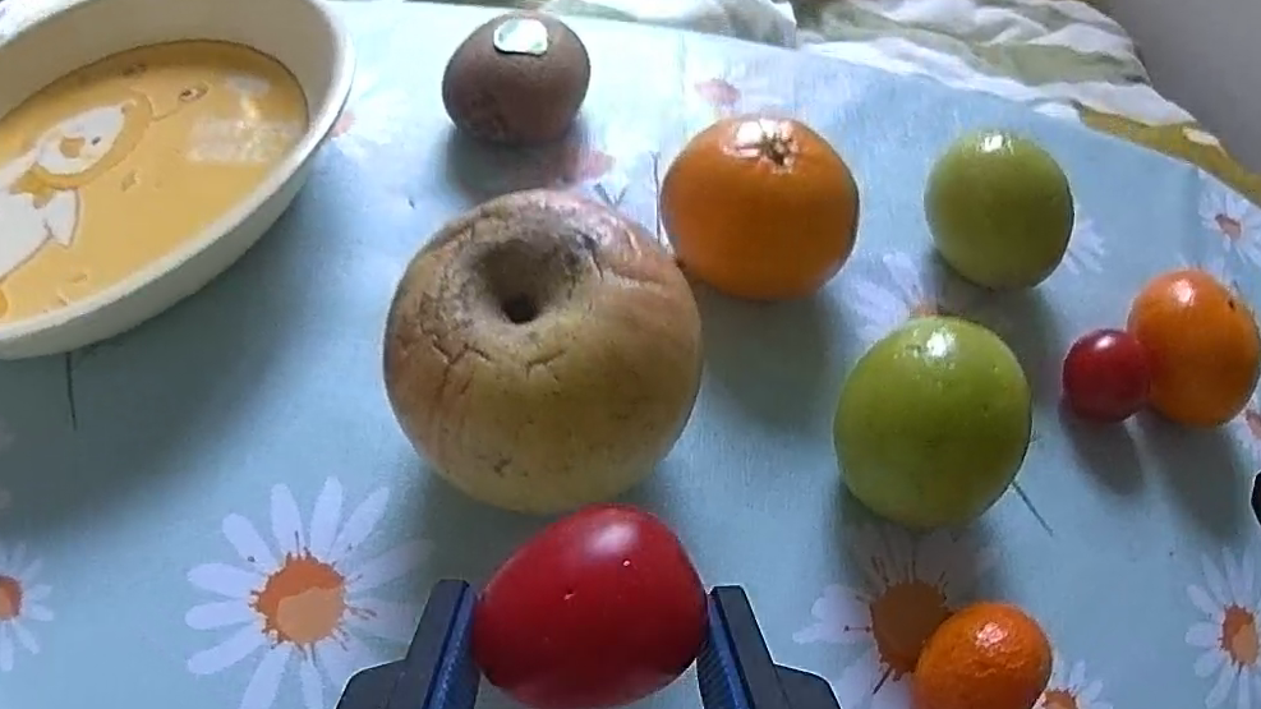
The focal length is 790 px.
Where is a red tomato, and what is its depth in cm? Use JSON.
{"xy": [592, 608], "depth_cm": 10.5}
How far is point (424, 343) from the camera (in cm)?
15.9
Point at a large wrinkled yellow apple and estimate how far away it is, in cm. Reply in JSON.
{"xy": [543, 368], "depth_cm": 15.1}
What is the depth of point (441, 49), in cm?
30.2
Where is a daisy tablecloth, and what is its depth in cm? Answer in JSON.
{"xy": [87, 647], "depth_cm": 16.3}
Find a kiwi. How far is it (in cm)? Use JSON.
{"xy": [518, 61], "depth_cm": 24.4}
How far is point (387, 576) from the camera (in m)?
0.184
